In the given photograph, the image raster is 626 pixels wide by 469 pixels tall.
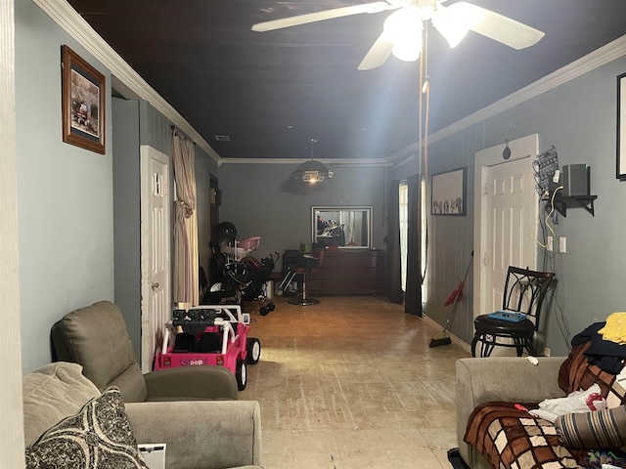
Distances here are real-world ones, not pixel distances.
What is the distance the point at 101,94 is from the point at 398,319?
4774 millimetres

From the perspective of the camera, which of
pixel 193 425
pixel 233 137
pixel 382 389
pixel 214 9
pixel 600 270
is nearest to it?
pixel 193 425

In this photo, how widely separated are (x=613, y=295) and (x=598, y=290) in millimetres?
145

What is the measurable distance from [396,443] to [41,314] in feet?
6.89

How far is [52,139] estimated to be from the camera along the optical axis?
213 centimetres

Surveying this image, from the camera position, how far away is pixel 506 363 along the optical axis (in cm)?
254

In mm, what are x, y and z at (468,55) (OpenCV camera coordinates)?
(960, -1112, 2871)

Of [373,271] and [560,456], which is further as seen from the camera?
[373,271]

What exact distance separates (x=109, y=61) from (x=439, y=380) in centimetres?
346

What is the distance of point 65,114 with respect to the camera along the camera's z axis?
2238 mm

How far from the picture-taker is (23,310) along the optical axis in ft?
6.15

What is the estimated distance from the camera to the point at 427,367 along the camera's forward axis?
4.30 m

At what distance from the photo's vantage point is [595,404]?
82.4 inches

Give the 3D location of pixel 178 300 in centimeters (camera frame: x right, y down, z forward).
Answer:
(-130, 64, 447)

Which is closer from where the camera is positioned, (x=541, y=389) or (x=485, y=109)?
(x=541, y=389)

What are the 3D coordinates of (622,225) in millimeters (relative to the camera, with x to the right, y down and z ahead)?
(1809, -54, 2709)

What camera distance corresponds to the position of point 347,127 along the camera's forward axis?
5270 millimetres

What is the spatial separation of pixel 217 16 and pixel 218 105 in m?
1.92

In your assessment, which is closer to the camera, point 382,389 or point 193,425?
point 193,425

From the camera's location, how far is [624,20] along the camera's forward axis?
2.37m

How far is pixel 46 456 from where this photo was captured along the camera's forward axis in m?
1.14

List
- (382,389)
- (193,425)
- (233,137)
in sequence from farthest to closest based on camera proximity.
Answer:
(233,137) > (382,389) > (193,425)

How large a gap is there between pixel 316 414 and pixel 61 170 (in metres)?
2.25
